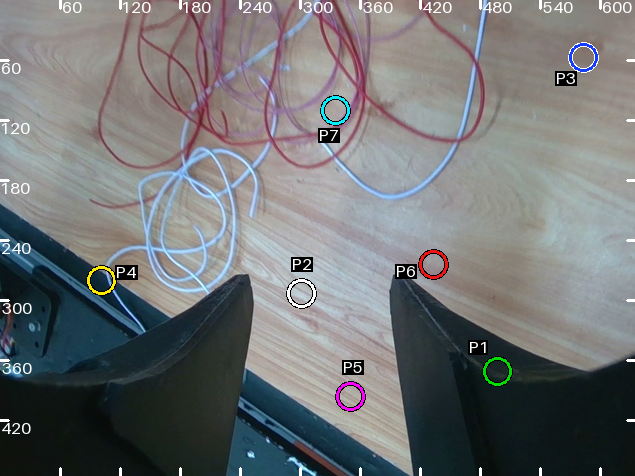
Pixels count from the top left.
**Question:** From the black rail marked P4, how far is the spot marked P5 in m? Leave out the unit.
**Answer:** 0.260

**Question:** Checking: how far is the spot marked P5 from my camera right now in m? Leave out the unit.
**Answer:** 0.278

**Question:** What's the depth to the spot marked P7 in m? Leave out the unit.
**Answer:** 0.269

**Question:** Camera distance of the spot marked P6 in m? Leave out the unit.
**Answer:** 0.247

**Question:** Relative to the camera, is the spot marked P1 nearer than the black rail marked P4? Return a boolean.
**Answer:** true

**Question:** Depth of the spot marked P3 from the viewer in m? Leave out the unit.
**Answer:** 0.206

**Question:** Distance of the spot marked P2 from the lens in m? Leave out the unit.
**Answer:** 0.290

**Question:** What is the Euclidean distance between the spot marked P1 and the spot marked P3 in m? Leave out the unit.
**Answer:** 0.206

